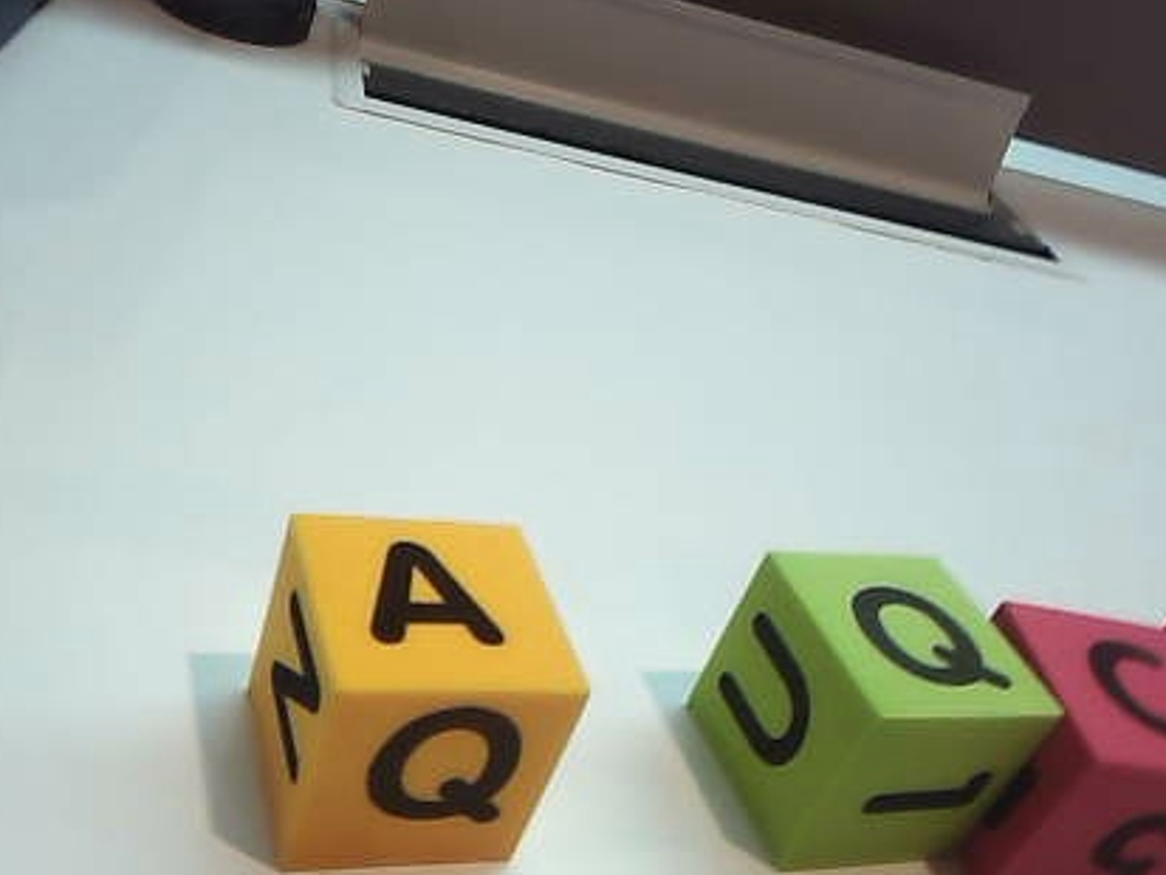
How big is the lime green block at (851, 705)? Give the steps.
Physical size ≈ 7.4 cm
Edges: (750, 588), (961, 834)
Size in pixels = √((961 − 750)² + (834 − 588)²) = 324 px
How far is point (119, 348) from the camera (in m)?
0.374
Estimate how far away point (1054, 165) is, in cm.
79.8
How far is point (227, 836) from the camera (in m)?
0.253
